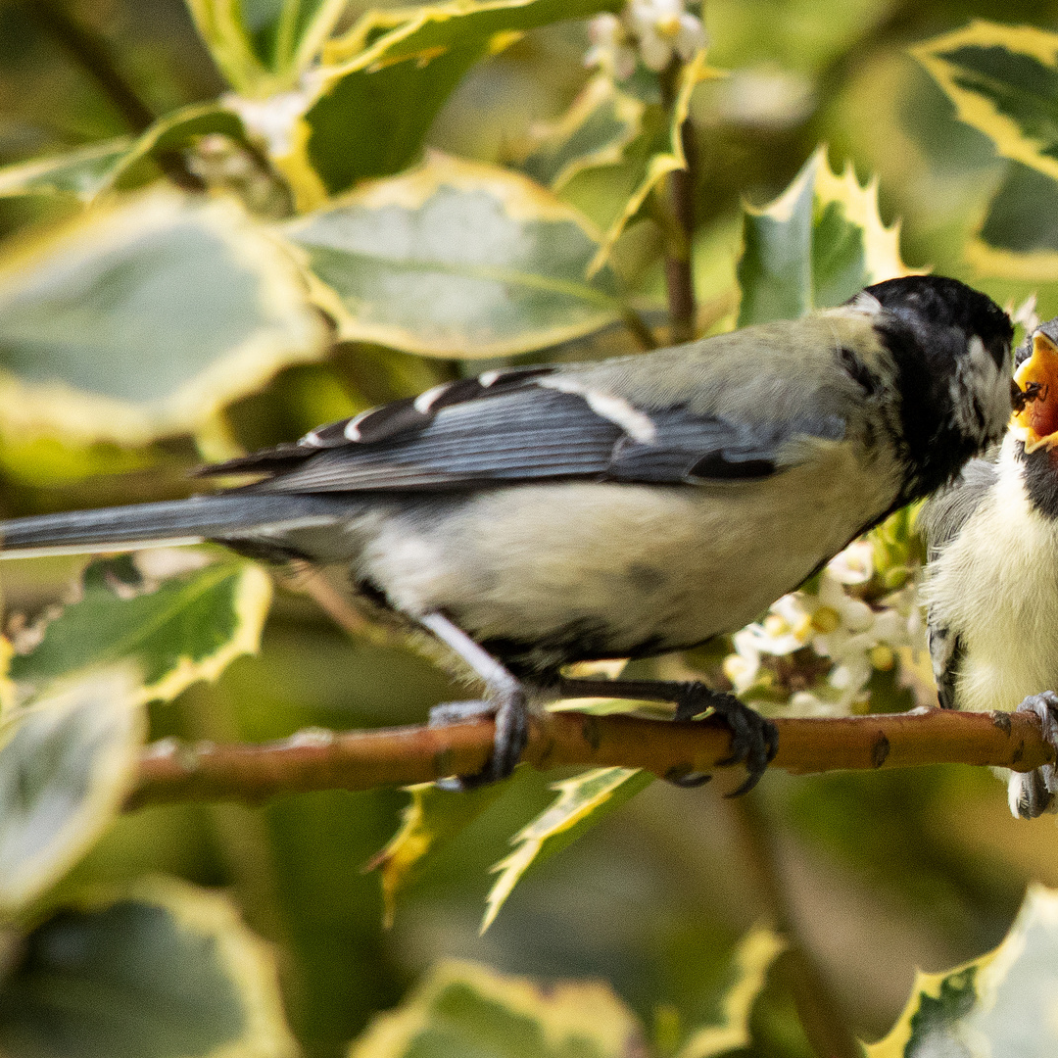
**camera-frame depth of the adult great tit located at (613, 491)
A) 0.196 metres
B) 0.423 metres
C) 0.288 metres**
C)

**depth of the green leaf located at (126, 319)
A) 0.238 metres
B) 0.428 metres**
A)

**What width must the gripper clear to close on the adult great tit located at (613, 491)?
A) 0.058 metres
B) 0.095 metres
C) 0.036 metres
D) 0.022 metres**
A)

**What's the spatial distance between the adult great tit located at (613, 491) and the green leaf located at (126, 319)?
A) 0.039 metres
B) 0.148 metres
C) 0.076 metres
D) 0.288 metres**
C)

